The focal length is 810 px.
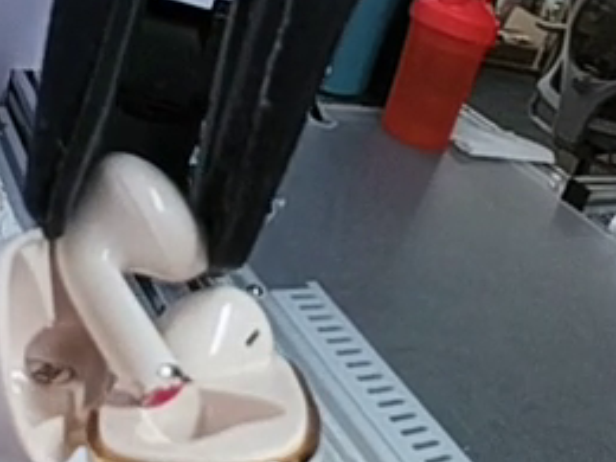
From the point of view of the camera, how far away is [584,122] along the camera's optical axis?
266.1cm

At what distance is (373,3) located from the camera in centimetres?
82.7

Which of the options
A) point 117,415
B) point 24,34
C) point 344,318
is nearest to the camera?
point 117,415

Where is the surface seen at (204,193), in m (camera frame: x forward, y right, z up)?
(0.093, -0.012, 0.004)

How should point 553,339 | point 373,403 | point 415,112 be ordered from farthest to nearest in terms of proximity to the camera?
point 415,112 → point 553,339 → point 373,403

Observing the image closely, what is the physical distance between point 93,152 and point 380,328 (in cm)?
41.8

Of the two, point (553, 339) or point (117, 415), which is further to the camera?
point (553, 339)

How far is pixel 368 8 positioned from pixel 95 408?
0.80 metres

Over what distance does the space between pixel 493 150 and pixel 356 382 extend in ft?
1.61

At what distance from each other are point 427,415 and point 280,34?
36.9 cm

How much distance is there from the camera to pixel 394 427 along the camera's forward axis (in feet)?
1.36

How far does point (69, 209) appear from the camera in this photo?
8.7cm

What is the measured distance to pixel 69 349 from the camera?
0.08 m

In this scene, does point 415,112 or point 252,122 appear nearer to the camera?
point 252,122

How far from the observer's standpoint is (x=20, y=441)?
2.55 inches

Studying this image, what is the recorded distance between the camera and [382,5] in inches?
32.96

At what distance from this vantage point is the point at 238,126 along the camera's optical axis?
0.09 meters

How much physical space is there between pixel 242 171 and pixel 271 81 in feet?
0.04

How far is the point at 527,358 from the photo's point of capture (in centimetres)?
51.1

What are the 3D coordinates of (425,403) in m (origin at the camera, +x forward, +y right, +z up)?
(0.438, 0.065, -0.096)

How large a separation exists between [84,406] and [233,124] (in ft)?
0.11

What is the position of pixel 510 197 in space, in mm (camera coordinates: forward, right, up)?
(762, 194, 28)

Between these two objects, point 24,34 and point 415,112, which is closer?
point 24,34
